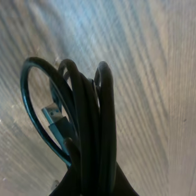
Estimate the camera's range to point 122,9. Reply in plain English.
It's about 16.5 cm away.

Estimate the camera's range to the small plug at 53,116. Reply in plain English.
It's about 14.2 cm away.

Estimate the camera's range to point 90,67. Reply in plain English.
It's about 18.6 cm away.

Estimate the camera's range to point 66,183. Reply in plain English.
It's about 6.0 cm away.

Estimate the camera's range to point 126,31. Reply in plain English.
It's about 17.9 cm away.

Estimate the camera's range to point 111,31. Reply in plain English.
It's about 17.3 cm away.

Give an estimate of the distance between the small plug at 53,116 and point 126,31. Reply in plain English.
Just about 11.1 cm.

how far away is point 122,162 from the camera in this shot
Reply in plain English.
That's 31.7 cm.

